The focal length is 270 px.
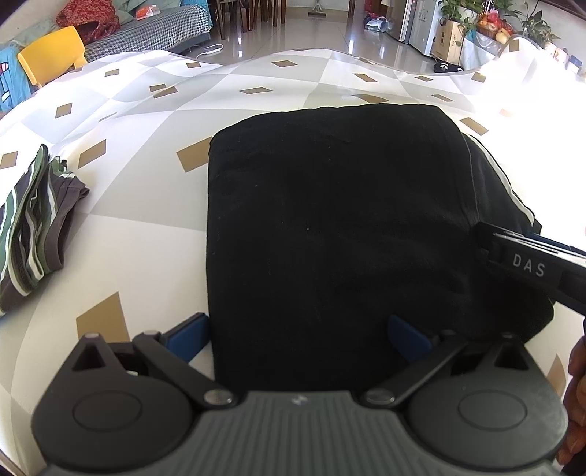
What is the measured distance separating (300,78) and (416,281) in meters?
0.442

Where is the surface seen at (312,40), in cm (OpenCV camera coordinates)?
(11.4, -180.4, 181.5)

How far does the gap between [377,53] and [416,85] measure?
1.861 meters

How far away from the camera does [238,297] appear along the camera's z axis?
146mm

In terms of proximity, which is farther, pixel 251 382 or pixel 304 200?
pixel 304 200

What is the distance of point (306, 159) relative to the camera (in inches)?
7.27

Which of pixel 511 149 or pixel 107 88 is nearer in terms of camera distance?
pixel 511 149

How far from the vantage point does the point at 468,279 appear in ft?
0.477

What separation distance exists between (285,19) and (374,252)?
382.0cm

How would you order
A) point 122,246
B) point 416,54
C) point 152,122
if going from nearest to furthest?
point 122,246 → point 152,122 → point 416,54

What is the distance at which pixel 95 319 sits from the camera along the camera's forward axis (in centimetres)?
14.8

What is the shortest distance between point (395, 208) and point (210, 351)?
13.8 centimetres

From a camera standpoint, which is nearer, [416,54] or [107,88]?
[107,88]

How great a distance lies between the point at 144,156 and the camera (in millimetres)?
252

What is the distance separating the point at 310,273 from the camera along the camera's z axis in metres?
0.148

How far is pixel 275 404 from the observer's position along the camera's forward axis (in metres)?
0.057

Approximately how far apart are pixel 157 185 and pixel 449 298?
0.250 metres

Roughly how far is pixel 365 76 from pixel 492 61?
1.427ft

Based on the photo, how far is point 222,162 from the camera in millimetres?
196

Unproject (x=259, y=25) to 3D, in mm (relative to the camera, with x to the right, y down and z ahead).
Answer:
(-422, -2416, 2139)

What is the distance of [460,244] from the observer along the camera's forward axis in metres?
0.153

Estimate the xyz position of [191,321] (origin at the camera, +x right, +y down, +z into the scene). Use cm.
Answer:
(-5.1, 3.3, 12.0)

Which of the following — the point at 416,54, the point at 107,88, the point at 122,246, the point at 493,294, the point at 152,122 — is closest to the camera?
the point at 493,294
